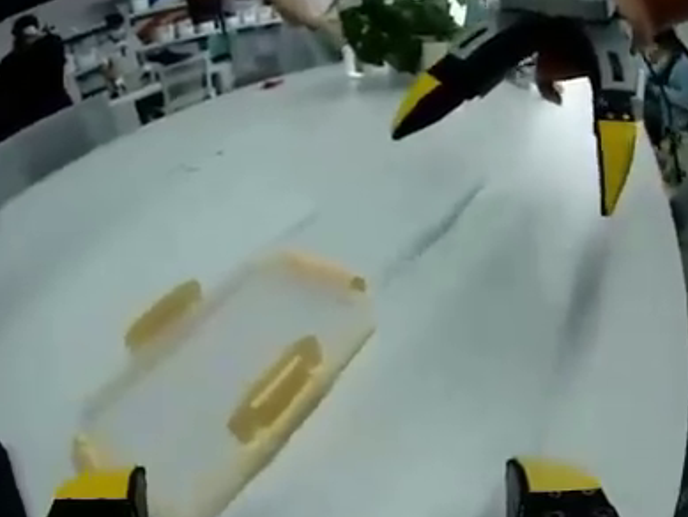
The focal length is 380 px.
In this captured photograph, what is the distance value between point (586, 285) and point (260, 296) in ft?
0.77

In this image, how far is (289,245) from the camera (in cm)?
30.7

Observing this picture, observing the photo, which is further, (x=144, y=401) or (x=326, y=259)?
(x=326, y=259)

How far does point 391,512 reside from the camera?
0.13 m

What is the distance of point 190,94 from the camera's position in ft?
8.98

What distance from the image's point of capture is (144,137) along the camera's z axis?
0.82 m

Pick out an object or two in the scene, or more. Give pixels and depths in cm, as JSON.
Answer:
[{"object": "table", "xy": [460, 346], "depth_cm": 20.4}]

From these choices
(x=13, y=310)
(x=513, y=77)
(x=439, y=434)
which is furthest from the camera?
(x=513, y=77)

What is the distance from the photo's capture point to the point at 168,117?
3.199 feet

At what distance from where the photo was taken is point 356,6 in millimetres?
742

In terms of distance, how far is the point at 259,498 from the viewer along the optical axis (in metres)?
0.14

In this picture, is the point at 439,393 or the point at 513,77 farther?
the point at 513,77

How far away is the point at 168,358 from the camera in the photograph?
0.712 ft

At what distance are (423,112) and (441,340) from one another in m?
0.14

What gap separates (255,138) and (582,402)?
22.69 inches

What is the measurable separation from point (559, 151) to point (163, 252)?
50.4 cm

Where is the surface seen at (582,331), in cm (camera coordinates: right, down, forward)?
(15.0, 4.2, 19.8)

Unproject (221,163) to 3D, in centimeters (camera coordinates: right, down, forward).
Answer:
(-17.3, -13.9, 51.0)
